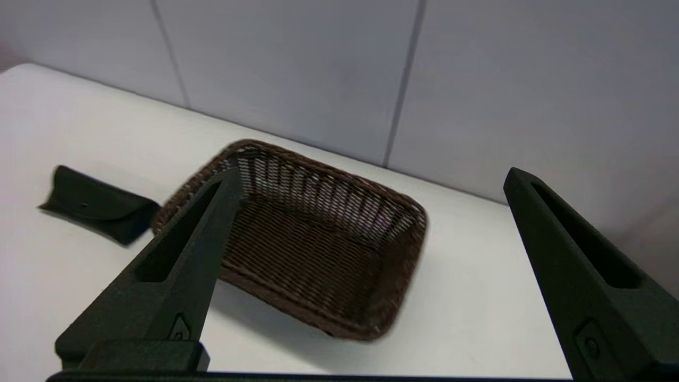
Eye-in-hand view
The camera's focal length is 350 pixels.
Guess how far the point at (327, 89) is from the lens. Approx. 23.9in.
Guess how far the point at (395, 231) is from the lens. Approx. 19.9in.
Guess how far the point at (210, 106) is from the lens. Approx. 28.9in.
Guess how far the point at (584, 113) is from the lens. Approx. 18.8in.
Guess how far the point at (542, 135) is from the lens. Approx. 20.7in.
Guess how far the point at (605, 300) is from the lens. Approx. 2.9in.
